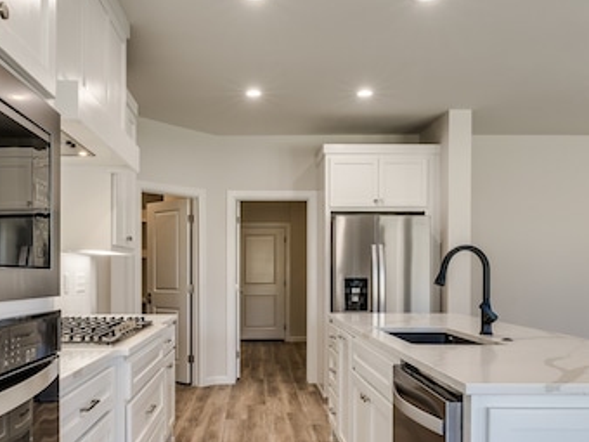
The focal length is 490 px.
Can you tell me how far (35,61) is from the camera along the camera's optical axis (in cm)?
107

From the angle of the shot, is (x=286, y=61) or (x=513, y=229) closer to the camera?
(x=286, y=61)

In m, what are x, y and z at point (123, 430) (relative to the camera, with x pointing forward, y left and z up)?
(1.74, 0.66, -0.81)

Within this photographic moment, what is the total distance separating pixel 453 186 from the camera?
14.5 feet

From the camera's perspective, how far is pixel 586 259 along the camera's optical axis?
5383 mm

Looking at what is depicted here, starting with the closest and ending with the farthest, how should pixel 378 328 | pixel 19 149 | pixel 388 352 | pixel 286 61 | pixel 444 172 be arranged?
pixel 19 149 → pixel 388 352 → pixel 378 328 → pixel 286 61 → pixel 444 172

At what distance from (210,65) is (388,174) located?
1.90m

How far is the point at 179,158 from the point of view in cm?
490

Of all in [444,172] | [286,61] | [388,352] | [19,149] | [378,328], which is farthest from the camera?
[444,172]

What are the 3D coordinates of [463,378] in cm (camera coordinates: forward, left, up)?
(129, -44, -42)

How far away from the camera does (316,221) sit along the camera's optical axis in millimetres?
5145

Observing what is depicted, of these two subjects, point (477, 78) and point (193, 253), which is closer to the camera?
point (477, 78)

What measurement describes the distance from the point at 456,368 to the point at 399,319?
158cm

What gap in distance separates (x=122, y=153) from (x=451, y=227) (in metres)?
3.11

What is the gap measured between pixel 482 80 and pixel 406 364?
112 inches

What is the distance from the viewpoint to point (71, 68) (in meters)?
1.91

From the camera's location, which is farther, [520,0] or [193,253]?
[193,253]

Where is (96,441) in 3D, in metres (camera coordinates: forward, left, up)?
(1.46, 0.65, -0.72)

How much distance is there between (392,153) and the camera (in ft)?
15.1

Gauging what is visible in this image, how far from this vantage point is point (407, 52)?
11.2 feet

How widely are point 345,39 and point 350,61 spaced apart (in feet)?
1.12

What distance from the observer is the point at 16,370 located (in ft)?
2.73

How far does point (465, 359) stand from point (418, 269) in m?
2.77
